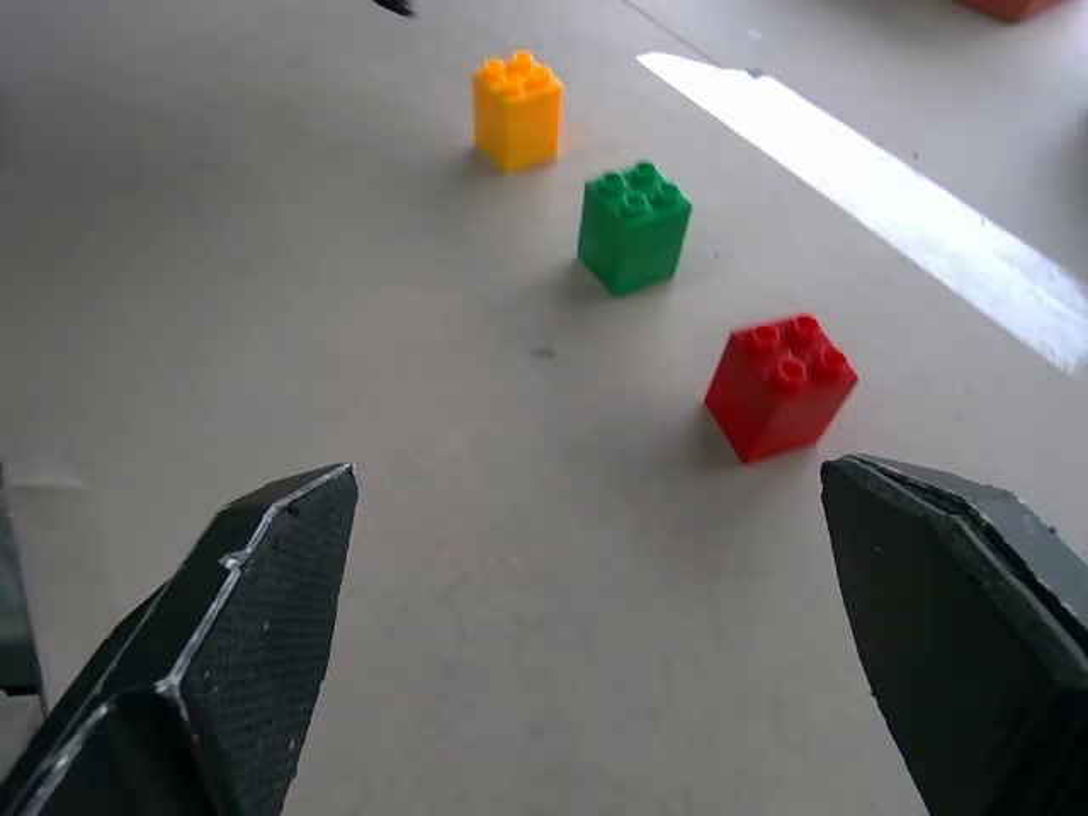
Would a robot be mistaken if it reported that the red cube at (784, 381) appears left of the yellow cube at (515, 92) in the camera image?
A) no B) yes
Answer: B) yes
With two side-by-side cameras at this spot, which would have the smaller pixel offset between views: the yellow cube at (515, 92) or the red cube at (784, 381)?
A) the red cube B) the yellow cube
Answer: B) the yellow cube
If a card slides sideways across the lens and the yellow cube at (515, 92) is still visible after the red cube at (784, 381) is hidden, which side did the card come from, right or left?
A) left B) right
Answer: B) right
With one ping from a sonar on the camera, would it pick up the echo off the red cube at (784, 381) before the one off the yellow cube at (515, 92)?
A) yes B) no
Answer: A) yes
